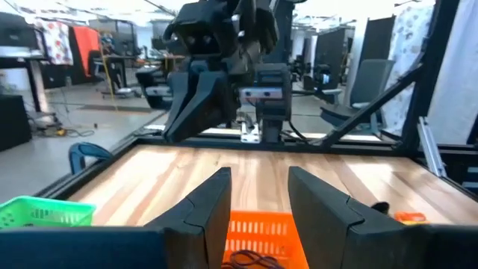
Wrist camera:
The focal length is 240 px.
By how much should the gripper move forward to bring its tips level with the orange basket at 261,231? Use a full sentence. In the gripper's forward direction, the gap from the tips to the orange basket at 261,231 measures 14.2 cm.
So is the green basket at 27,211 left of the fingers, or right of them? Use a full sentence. With the gripper as reference, the green basket at 27,211 sits to the left.
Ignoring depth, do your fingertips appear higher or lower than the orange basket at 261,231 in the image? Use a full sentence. In the image, the fingertips appear higher than the orange basket at 261,231.
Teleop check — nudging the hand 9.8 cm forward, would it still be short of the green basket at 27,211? yes
